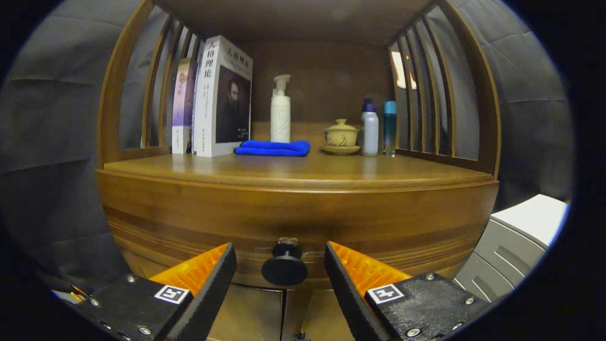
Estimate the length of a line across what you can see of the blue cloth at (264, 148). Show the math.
True size ≈ 14.3 cm
Endpoints: (235, 148), (309, 148)
Size in pixels = 309 - 235 = 74 px
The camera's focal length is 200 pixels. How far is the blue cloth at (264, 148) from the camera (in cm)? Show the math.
Distance = focal length × true size / size in pixels = 200 × 14.3 / 74 = 38.6 cm
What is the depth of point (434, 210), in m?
0.155
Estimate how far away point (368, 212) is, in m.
0.163
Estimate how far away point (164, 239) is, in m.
0.190
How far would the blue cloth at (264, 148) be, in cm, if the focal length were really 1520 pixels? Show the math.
Distance = focal length × true size / size in pixels = 1520 × 14.3 / 74 = 293.7 cm
